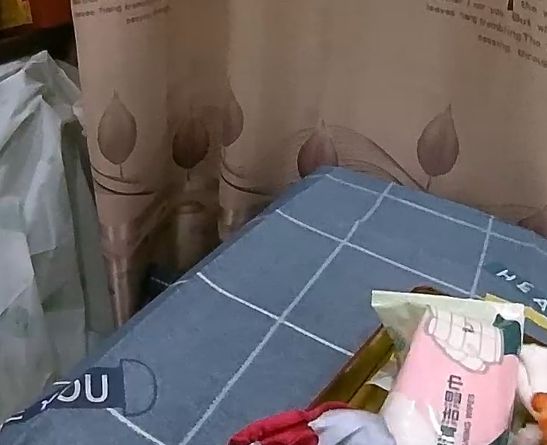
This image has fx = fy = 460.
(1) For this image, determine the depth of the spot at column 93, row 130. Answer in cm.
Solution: The camera is separated from the spot at column 93, row 130 by 53.4 cm.
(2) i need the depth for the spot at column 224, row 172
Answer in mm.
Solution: The depth of the spot at column 224, row 172 is 595 mm.
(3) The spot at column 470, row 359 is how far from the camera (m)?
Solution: Looking through the camera, the spot at column 470, row 359 is about 0.202 m away.
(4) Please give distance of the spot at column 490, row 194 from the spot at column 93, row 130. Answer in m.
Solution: The distance separating the spot at column 490, row 194 and the spot at column 93, row 130 is roughly 0.473 m.
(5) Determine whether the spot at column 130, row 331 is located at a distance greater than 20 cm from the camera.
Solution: yes
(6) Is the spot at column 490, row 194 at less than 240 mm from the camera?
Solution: no
